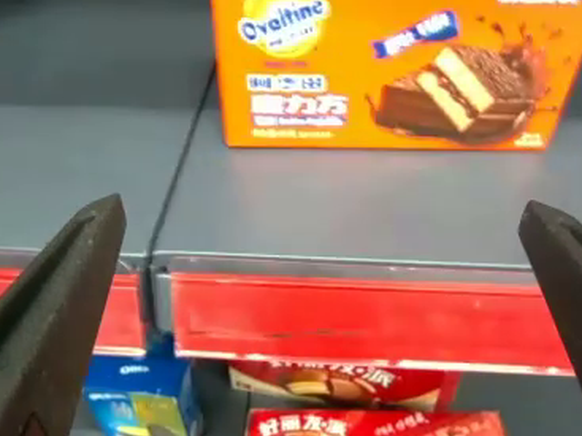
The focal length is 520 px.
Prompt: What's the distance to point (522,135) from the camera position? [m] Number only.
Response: 0.300

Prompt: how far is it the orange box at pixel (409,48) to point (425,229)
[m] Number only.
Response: 0.094

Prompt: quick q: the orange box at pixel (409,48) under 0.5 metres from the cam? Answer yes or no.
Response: Yes

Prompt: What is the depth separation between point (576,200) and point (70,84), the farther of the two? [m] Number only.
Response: 0.083

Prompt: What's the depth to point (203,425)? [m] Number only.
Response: 0.585

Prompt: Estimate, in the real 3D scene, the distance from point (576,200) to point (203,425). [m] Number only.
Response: 0.466

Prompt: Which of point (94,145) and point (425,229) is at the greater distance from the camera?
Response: point (94,145)

